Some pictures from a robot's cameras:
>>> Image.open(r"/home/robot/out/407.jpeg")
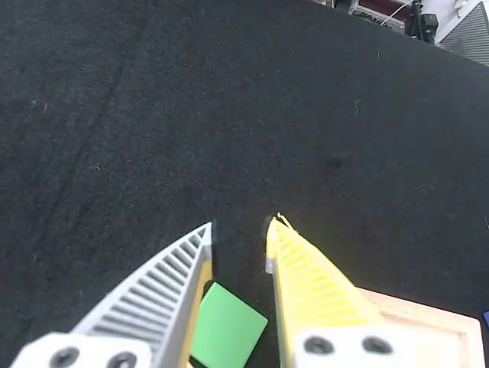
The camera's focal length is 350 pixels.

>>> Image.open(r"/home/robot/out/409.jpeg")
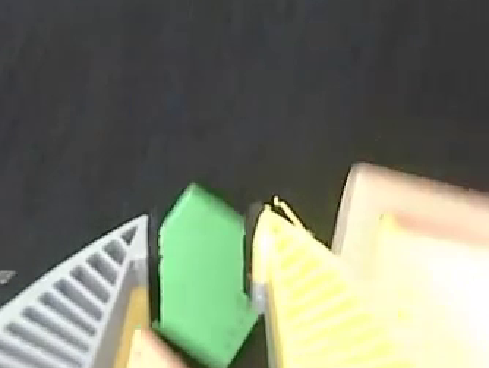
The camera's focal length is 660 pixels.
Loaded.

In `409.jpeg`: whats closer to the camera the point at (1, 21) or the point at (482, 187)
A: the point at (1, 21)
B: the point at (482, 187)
A
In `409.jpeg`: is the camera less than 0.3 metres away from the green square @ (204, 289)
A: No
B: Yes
B
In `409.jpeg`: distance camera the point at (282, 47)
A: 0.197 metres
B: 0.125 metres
A
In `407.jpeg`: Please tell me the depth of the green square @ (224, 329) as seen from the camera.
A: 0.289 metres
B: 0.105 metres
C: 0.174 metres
C
